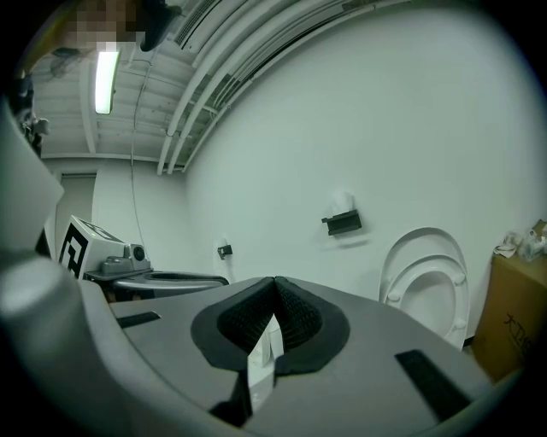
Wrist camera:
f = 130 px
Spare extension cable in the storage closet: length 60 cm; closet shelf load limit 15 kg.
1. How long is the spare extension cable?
60 cm.
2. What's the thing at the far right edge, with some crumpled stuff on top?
A brown cardboard box.
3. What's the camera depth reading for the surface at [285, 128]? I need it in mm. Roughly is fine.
801 mm
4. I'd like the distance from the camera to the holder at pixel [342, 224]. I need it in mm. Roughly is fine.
621 mm
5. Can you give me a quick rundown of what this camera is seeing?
It's a fisheye view past a grey gripper in a plain white-walled room with exposed pipes and a lit ceiling light. A toilet seat is upright on the right next to a cardboard box, and small dark fixtures are mounted on the wall. On the left there's a white box-like object with a black and white marker pattern.
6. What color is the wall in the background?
The wall is white, with a slight greenish tint.
